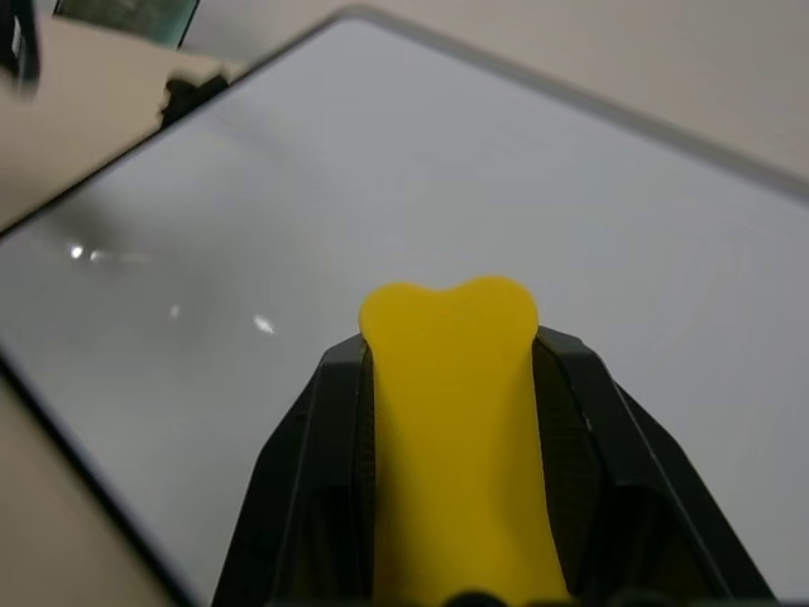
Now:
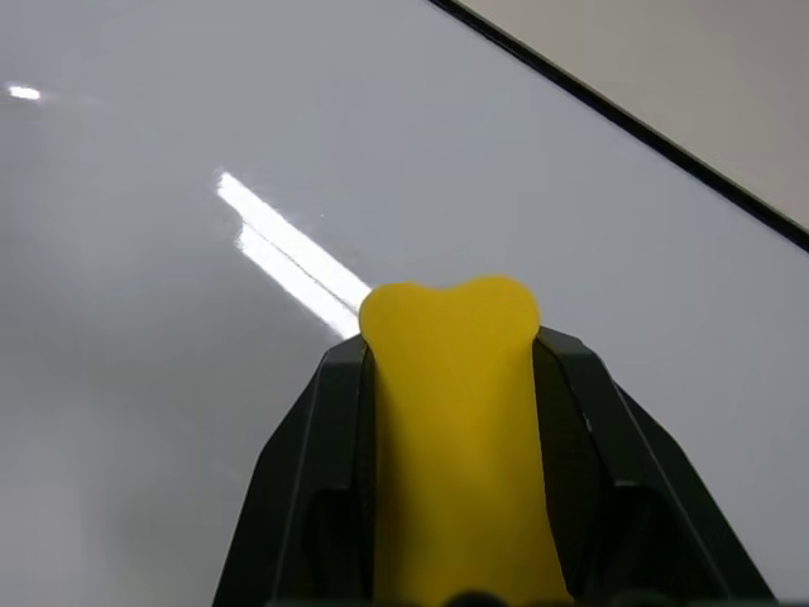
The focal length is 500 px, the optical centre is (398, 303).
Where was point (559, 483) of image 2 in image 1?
on the gripper
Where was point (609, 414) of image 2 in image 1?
on the gripper
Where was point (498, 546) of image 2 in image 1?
moved
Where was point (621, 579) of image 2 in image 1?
on the gripper
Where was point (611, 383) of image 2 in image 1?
on the gripper
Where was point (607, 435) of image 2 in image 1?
on the gripper
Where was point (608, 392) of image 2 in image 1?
on the gripper
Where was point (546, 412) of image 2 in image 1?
on the gripper
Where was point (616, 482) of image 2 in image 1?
on the gripper
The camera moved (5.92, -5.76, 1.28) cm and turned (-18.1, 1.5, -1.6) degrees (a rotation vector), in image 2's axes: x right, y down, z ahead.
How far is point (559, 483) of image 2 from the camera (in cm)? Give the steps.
In image 1: it moves with the camera, so can't triangulate
Depth ≈ 7.4 cm
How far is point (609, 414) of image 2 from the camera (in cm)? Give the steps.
In image 1: it moves with the camera, so can't triangulate
Depth ≈ 6.8 cm
